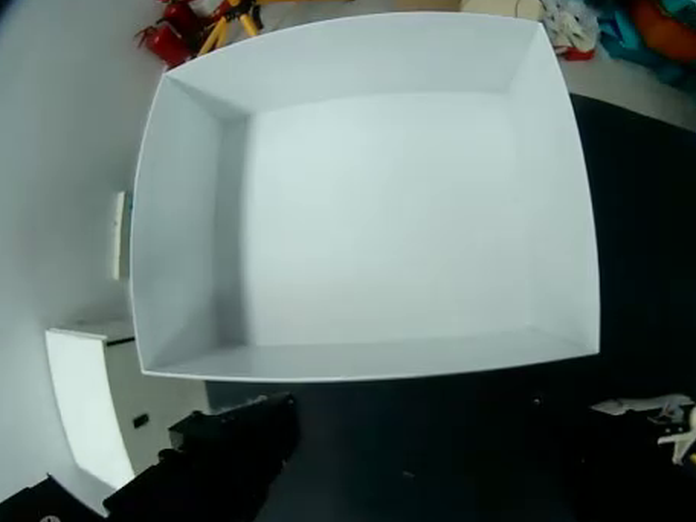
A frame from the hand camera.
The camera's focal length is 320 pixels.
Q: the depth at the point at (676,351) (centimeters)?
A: 25.7 cm, roughly.
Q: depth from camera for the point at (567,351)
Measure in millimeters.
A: About 184 mm from the camera.
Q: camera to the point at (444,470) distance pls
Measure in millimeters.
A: Estimated at 312 mm.
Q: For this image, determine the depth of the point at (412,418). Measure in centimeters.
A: 32.5 cm from the camera.
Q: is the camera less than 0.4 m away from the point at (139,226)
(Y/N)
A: Y
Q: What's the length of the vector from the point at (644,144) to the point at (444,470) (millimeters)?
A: I get 526 mm.
